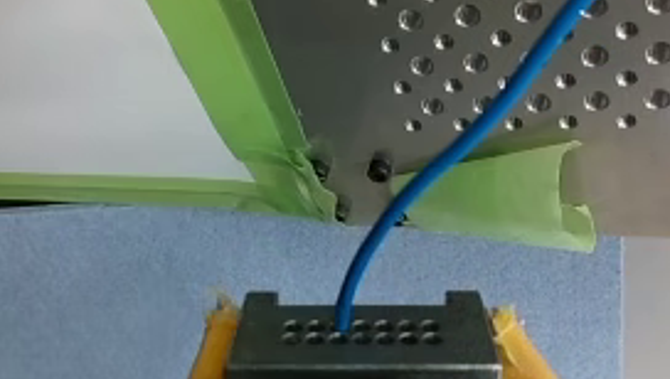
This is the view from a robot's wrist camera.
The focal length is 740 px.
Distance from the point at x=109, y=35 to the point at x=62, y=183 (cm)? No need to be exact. about 14 cm
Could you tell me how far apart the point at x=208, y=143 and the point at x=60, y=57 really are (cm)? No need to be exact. about 8 cm
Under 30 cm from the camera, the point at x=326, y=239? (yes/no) no
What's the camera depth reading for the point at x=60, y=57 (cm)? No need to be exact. about 34 cm
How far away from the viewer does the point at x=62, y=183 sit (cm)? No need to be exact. about 43 cm
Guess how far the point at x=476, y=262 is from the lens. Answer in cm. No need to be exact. about 41 cm
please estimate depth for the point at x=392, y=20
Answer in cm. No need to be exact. about 27 cm
